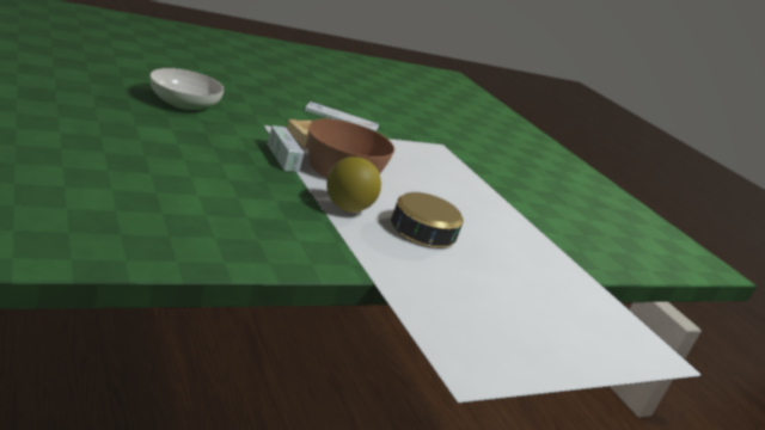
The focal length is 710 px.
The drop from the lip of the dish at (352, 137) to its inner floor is 45mm.
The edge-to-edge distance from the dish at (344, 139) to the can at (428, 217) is 66mm.
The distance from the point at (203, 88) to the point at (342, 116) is 227mm.
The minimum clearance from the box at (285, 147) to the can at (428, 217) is 141mm.
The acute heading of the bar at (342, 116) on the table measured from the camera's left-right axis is 10 degrees.
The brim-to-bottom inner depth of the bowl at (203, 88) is 29mm.
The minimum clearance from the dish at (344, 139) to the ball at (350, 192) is 26mm.
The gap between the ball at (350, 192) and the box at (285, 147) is 66mm.
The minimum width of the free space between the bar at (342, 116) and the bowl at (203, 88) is 157mm.
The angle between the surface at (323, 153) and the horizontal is 77 degrees.
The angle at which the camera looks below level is 25 degrees.
